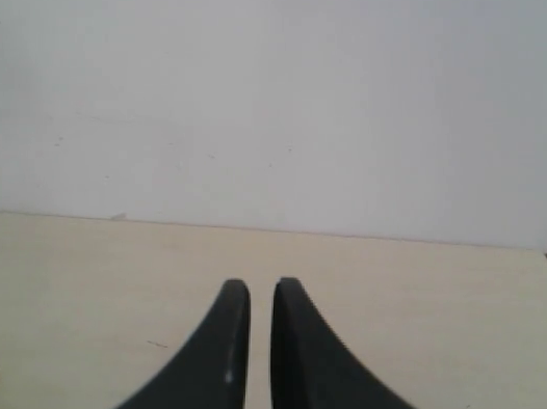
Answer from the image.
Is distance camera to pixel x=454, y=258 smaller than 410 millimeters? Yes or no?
no
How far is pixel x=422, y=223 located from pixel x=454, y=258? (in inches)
2.5 inches
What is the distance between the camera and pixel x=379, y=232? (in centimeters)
73.5 centimeters
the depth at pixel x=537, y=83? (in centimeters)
61.6 centimeters
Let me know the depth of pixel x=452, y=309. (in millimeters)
605 millimeters
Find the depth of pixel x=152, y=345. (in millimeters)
522 millimeters
